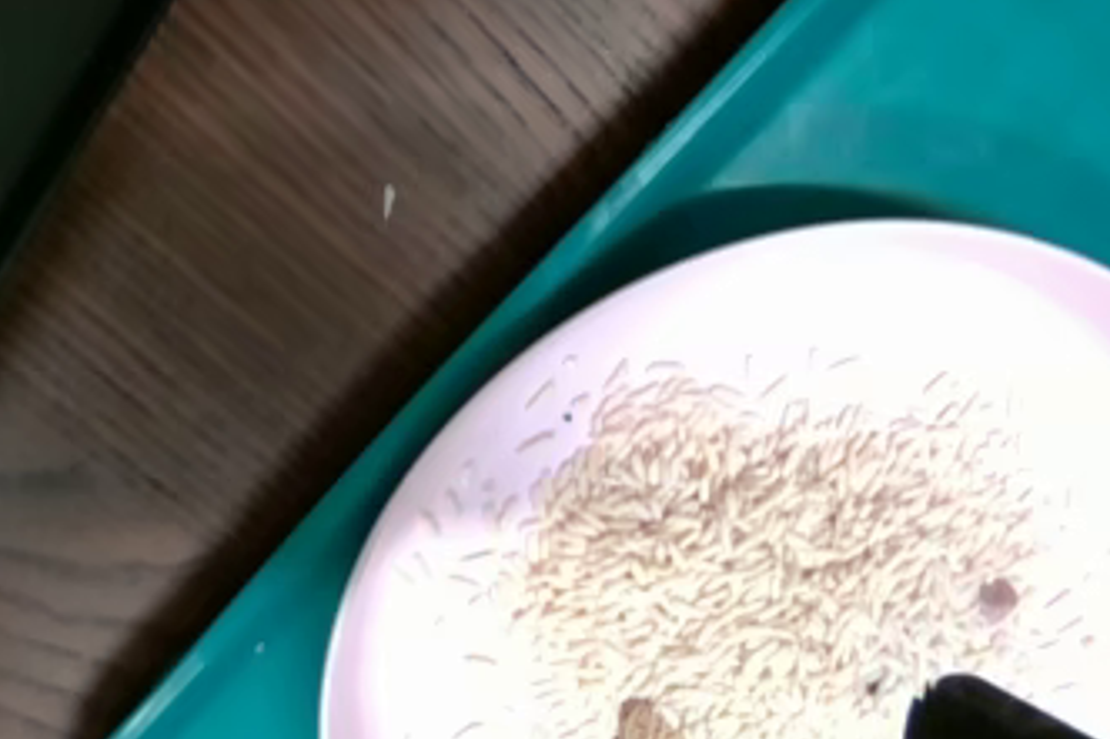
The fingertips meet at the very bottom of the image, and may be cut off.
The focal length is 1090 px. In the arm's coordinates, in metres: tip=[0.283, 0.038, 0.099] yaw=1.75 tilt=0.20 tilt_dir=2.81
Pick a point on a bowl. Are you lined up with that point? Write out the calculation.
Bowl: pixel (914, 295)
Spot straight below the gripper: (332, 353)
Offset right in the image ≈ 0.103 m
Offset up in the image ≈ 0.013 m
Image right, in the arm's axes = (cos(yaw), sin(yaw)) = (cos(1.75), sin(1.75)) = (-0.178, 0.984)
Image up, in the arm's axes = (-sin(yaw), cos(yaw)) = (-0.984, -0.178)
Move = offset right × image right + offset up × image up = 0.103 × (-0.178, 0.984) + 0.013 × (-0.984, -0.178) = (-0.031, 0.099) m
New position = tip + move = (0.283, 0.038) + (-0.031, 0.099) = (0.252, 0.137) m
Distance to move = √((-0.031)² + 0.099²) = 0.104 m
Lined up (within 0.02 m)? 0.104 ≥ 0.02, so no
